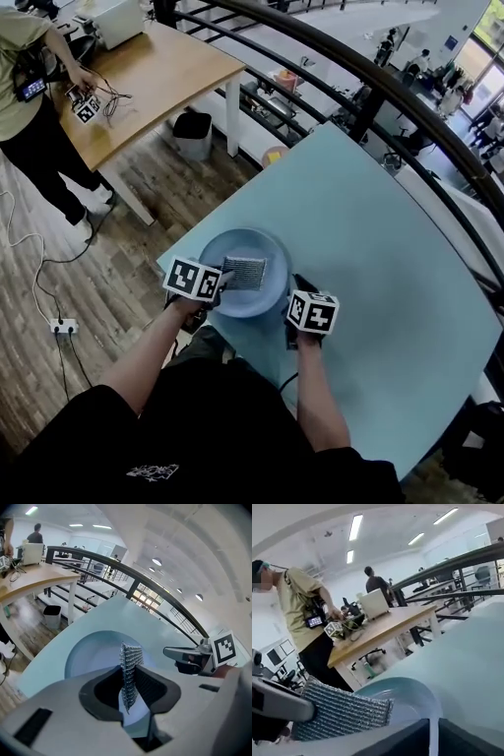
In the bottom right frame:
<question>Distance from the scrubber located at (345,711) to the point at (333,560) in feet? Roughly is fine. Say it as you would aloud.</question>
<answer>twenty feet</answer>
<question>How much more distant than the scrubber located at (345,711) is the point at (401,533) in feet? Roughly is fine. Say it as you would aloud.</question>
<answer>seventeen feet</answer>
<question>Which is the more distant of the point at (376,668) and the point at (333,560)?</question>
<answer>the point at (333,560)</answer>
